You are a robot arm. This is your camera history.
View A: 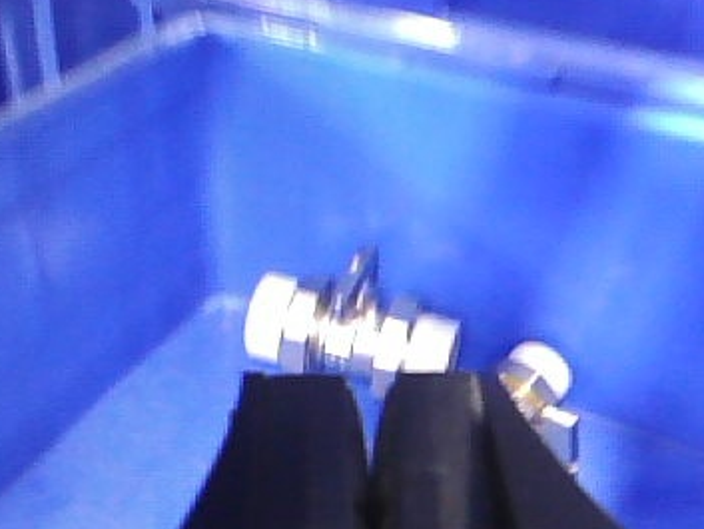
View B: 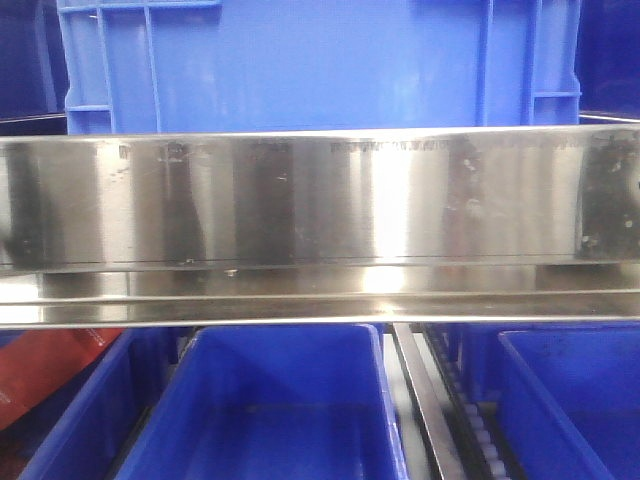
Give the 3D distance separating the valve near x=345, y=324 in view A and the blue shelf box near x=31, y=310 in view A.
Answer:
About 14.2cm.
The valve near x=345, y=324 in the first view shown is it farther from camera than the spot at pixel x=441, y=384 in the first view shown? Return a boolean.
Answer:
True
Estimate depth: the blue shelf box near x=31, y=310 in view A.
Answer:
About 40.3cm.
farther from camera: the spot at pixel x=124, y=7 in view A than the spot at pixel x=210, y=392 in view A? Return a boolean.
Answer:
True
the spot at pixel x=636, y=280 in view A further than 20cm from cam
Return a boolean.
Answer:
True
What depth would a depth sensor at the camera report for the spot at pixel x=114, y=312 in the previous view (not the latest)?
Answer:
About 45.6cm.
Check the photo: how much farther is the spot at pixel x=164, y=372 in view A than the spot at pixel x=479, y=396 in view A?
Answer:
About 37.1cm.
